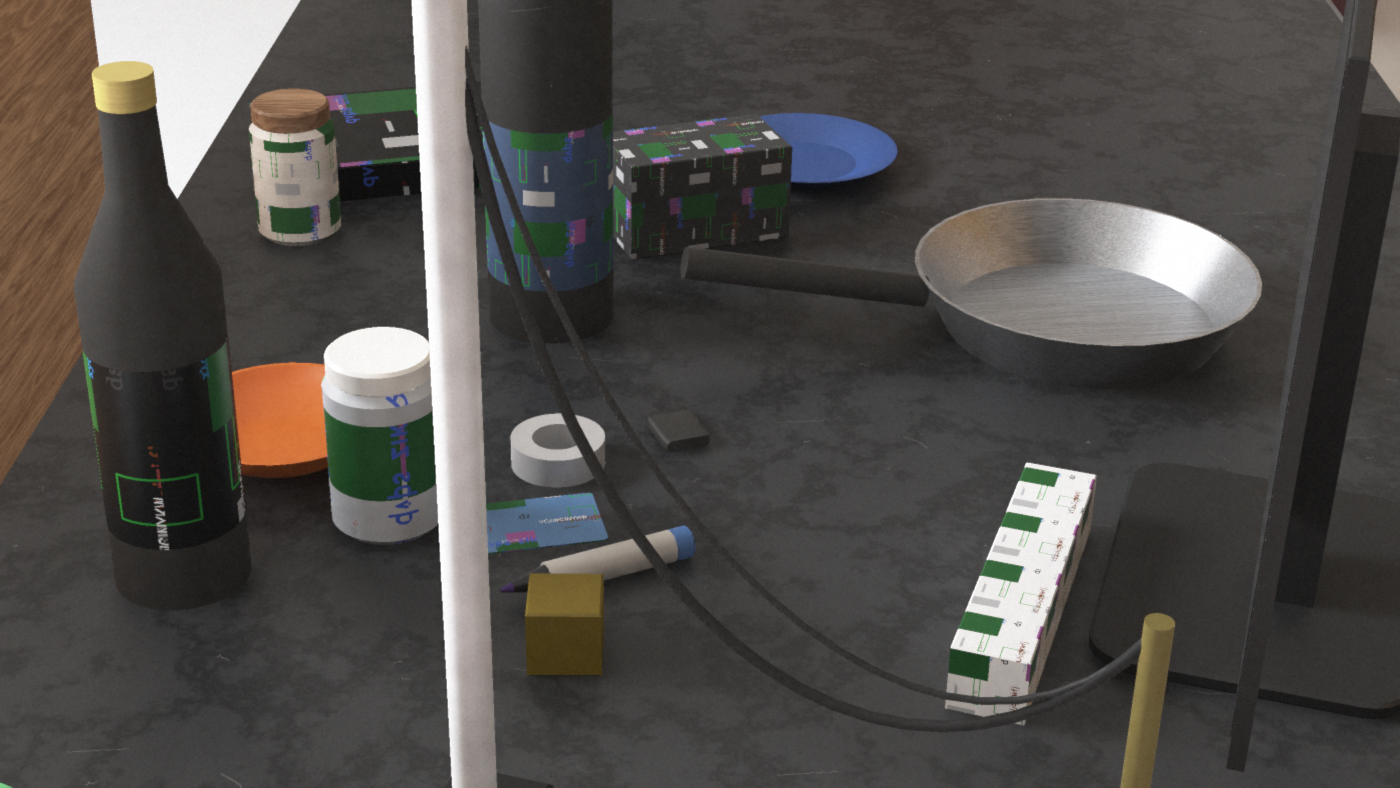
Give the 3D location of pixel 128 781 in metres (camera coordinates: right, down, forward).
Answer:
(-0.282, 0.191, 1.041)

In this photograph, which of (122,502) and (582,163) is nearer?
(122,502)

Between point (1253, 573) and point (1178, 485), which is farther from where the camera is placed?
point (1178, 485)

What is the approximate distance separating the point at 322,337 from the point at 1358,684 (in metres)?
0.73

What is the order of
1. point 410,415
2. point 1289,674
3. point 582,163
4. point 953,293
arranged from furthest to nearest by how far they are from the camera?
point 953,293 → point 582,163 → point 410,415 → point 1289,674

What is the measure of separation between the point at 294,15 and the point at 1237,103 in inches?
35.41

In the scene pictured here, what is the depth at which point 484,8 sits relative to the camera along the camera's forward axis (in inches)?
53.75

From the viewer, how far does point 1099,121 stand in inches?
72.58

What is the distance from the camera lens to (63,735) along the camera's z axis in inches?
42.19

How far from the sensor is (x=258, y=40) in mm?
3832

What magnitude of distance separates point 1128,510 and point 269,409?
54.5 cm

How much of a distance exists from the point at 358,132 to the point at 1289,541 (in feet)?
2.86

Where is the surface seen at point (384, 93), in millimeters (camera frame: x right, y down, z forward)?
(-269, -256, 1795)

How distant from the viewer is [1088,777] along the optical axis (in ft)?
3.46

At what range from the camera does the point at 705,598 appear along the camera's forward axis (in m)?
1.19

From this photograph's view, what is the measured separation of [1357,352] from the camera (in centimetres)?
109.6

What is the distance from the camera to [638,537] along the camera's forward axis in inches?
35.06

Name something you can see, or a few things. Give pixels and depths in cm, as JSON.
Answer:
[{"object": "cube", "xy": [565, 624], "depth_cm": 110.6}]
